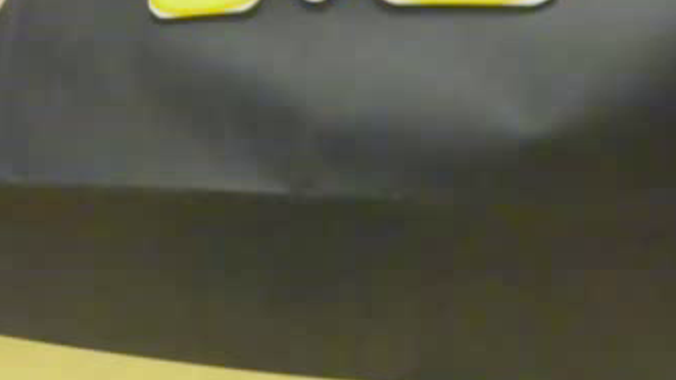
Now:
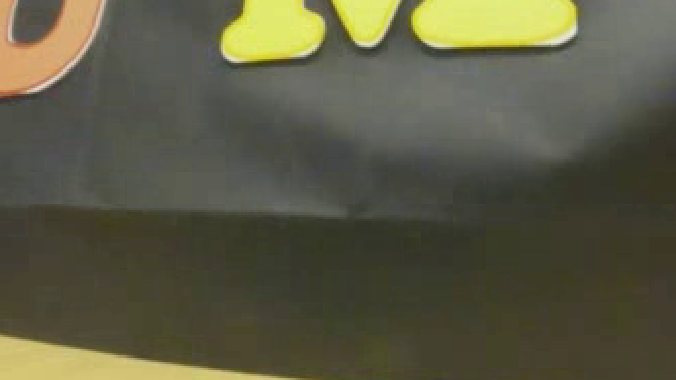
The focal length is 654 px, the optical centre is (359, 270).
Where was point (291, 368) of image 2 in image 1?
[227, 359]
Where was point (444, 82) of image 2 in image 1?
[403, 44]
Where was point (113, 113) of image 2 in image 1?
[29, 76]
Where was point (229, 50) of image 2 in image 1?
[158, 3]
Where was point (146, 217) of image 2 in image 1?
[64, 193]
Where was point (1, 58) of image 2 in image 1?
out of view
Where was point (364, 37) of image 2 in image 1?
out of view
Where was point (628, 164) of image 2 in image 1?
[607, 141]
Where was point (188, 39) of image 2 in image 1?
out of view
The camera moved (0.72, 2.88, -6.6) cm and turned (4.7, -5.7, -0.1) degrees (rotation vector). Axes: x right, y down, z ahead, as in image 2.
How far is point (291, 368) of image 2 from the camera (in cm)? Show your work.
Match in image 1: (227, 359)
Lens distortion: too large to triangulate
Estimated depth: about 66.1 cm
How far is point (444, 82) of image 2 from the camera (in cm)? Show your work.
Match in image 1: (403, 44)
Lens distortion: too large to triangulate
Estimated depth: about 56.2 cm
